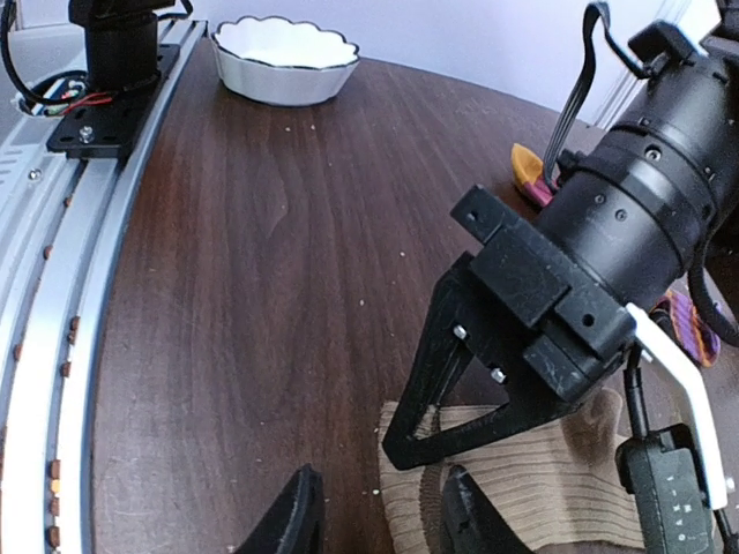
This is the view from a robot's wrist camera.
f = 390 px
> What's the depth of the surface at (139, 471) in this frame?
12.3 centimeters
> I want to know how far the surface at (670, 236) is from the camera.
10.0 centimeters
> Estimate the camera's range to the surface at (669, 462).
8.4 centimeters
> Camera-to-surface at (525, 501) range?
16.1 centimeters
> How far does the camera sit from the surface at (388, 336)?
20.2 centimeters
